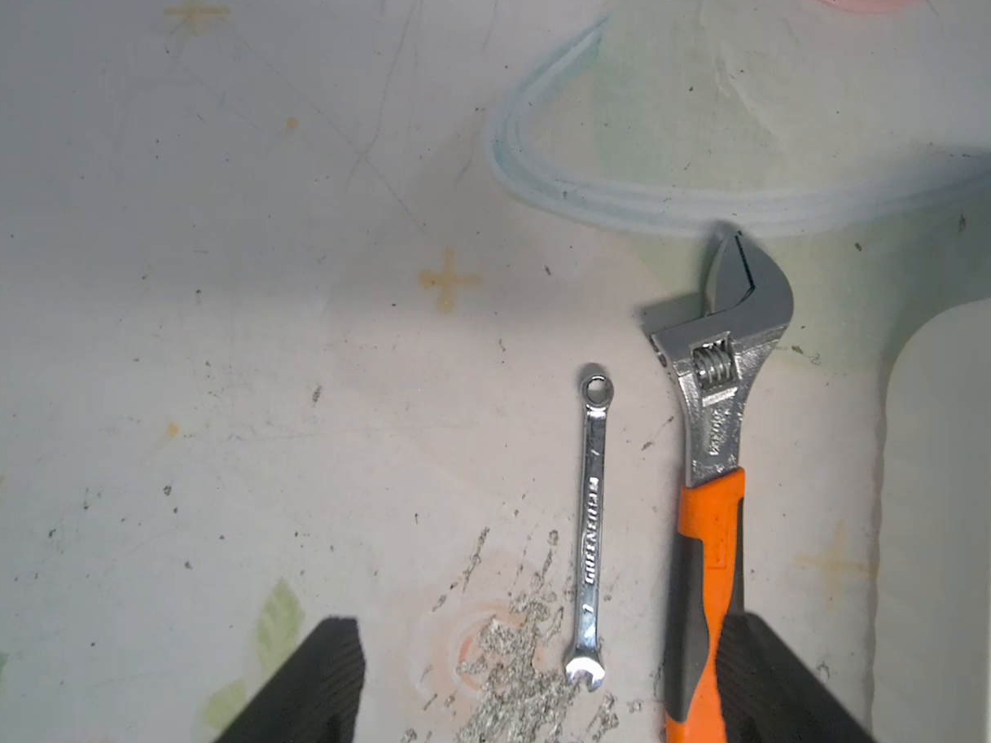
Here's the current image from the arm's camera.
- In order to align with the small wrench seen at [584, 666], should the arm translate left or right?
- Looks like right.
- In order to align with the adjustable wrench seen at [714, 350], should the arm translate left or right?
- Looks like right.
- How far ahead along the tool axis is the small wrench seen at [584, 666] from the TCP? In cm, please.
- That'd be 7 cm.
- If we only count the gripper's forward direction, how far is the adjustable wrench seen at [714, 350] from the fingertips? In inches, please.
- 5 in from the fingertips.
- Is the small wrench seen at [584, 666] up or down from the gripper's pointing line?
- In gripper coordinates, pointing straight at the small wrench seen at [584, 666] requires the gripper to move down.
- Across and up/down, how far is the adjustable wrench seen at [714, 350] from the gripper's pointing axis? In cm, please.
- It's 7 cm to the right and 2 cm down.
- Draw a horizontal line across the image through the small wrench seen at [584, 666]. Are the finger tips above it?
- Yes.
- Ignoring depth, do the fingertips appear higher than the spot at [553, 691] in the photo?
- Yes.
